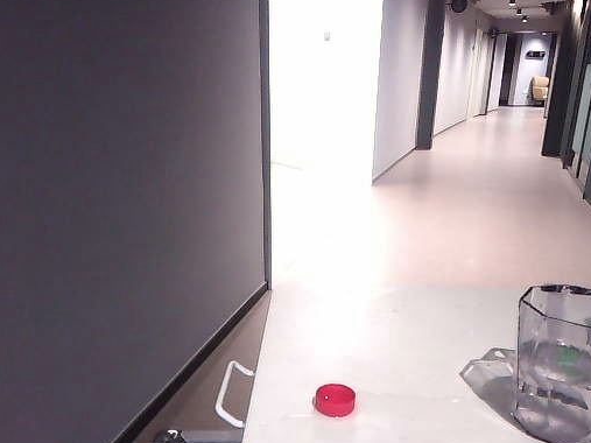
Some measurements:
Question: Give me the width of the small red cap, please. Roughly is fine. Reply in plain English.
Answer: About 3 centimetres, judging by the image.

